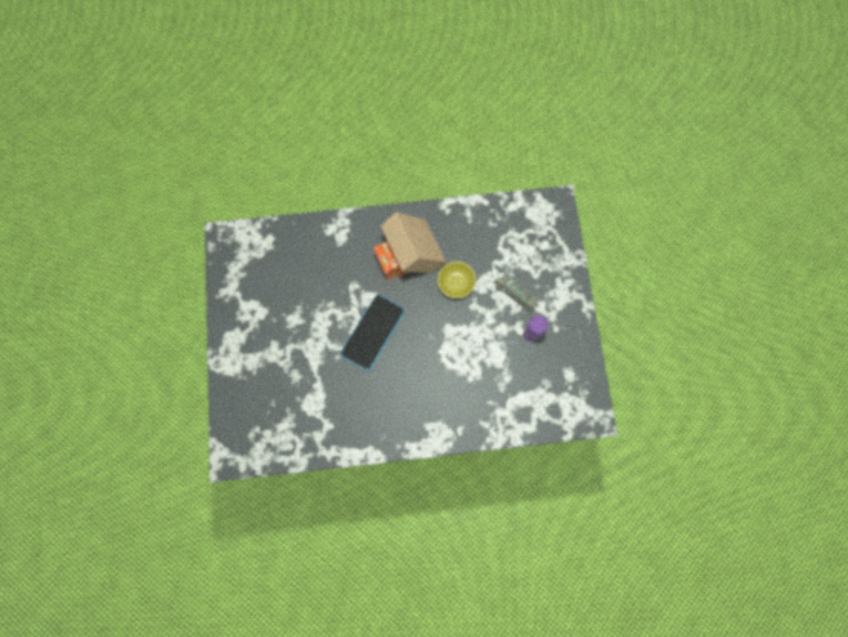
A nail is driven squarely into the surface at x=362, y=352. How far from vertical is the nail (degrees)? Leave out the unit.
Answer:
0
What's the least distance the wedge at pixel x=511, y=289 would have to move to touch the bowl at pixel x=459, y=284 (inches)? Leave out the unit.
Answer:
1.6
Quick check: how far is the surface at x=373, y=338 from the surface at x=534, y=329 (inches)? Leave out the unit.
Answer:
12.4
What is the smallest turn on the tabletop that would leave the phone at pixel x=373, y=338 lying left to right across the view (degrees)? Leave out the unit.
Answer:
60
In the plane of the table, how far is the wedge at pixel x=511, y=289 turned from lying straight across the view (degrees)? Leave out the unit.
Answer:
40
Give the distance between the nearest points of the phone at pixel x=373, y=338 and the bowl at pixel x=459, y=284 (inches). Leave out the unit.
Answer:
3.2
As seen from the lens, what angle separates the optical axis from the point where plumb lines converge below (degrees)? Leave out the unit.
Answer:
15
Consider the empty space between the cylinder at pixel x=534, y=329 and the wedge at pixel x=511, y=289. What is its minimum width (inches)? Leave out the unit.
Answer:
1.0
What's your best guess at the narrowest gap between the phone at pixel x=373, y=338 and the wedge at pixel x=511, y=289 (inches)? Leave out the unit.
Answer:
7.5
